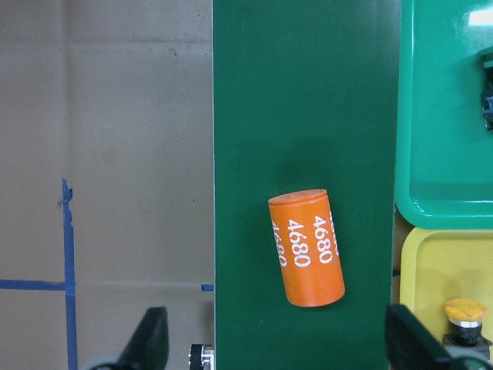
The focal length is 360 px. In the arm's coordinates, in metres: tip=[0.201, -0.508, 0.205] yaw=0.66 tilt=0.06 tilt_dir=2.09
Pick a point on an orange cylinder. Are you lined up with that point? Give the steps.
Orange cylinder: at (300, 213)
Spot straight below the gripper: (262, 250)
Offset right in the image ≈ 0.026 m
Offset up in the image ≈ 0.034 m
Image right, in the arm's axes = (cos(yaw), sin(yaw)) = (cos(0.66), sin(0.66)) = (0.790, 0.613)
Image up, in the arm's axes = (-sin(yaw), cos(yaw)) = (-0.613, 0.790)
Move = offset right * image right + offset up * image up = 0.026 * (0.790, 0.613) + 0.034 * (-0.613, 0.790) = (0.000, 0.043) m
New position = tip + move = (0.201, -0.508) + (0.000, 0.043) = (0.201, -0.465) m
Length of the move = sqrt(0.000^2 + 0.043^2) = 0.043 m
Lined up (within 0.02 m)? 0.043 >= 0.02, so no
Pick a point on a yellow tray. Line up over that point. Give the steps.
Yellow tray: at (445, 265)
Spot straight below the gripper: (262, 250)
Offset right in the image ≈ 0.191 m
Offset up in the image ≈ -0.036 m
Image right, in the arm's axes = (cos(yaw), sin(yaw)) = (cos(0.66), sin(0.66)) = (0.790, 0.613)
Image up, in the arm's axes = (-sin(yaw), cos(yaw)) = (-0.613, 0.790)
Move = offset right * image right + offset up * image up = 0.191 * (0.790, 0.613) + (-0.036) * (-0.613, 0.790) = (0.173, 0.089) m
New position = tip + move = (0.201, -0.508) + (0.173, 0.089) = (0.374, -0.419) m
Length of the move = sqrt(0.173^2 + 0.089^2) = 0.195 m
Lined up to begin with (within 0.02 m)? 0.195 >= 0.02, so no
